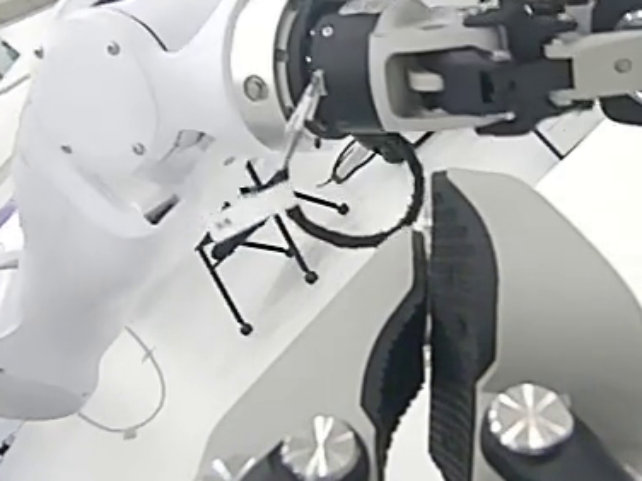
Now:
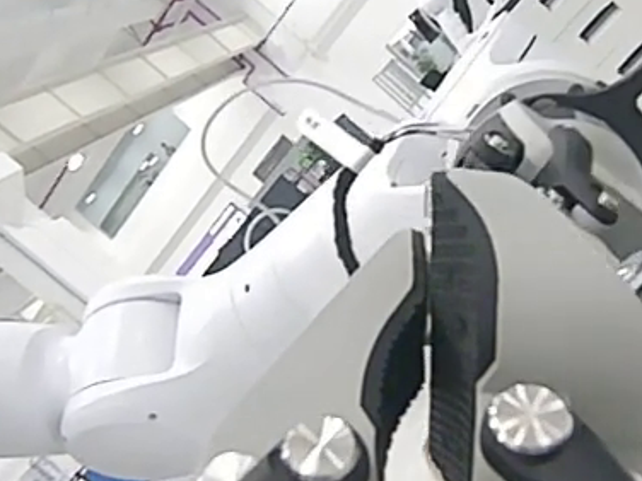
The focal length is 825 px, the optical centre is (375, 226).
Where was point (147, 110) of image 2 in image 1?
out of view
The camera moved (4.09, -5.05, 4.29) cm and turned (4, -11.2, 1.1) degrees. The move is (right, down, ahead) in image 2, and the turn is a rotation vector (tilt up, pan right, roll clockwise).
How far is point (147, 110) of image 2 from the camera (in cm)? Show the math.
Same point in image 1: out of view, so can't triangulate
Depth ≈ 582.0 cm
